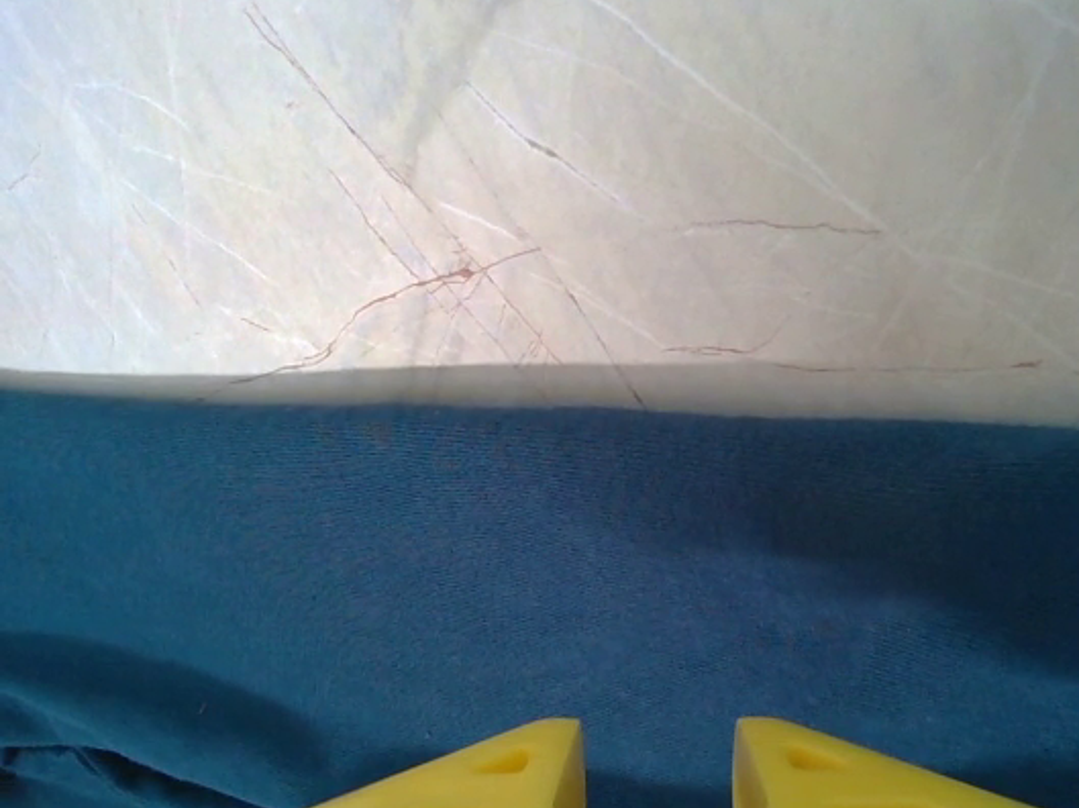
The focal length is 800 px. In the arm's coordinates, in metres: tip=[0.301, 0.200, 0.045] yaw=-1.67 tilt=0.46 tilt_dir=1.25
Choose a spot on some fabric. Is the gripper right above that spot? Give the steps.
Fabric: pixel (270, 607)
Where the gripper would land: (746, 625)
Error right in the picture ≈ -0.107 m
Error up in the picture ≈ -0.024 m, after correcting for the viewing angle (in raw pixels, the point is above the landing spot)
Picture right, in the arm's axes = (cos(yaw), sin(yaw)) = (cos(-1.67), sin(-1.67)) = (-0.099, -0.995)
Picture up, in the arm's axes = (-sin(yaw), cos(yaw)) = (0.995, -0.099)
Move = error right * picture right + error up * picture up = -0.107 * (-0.099, -0.995) + (-0.024) * (0.995, -0.099) = (-0.013, 0.109) m
New position = tip + move = (0.301, 0.200) + (-0.013, 0.109) = (0.288, 0.309) m
Distance to move = sqrt((-0.013)^2 + 0.109^2) = 0.110 m
Lined up (within 0.02 m)? 0.110 >= 0.02, so no
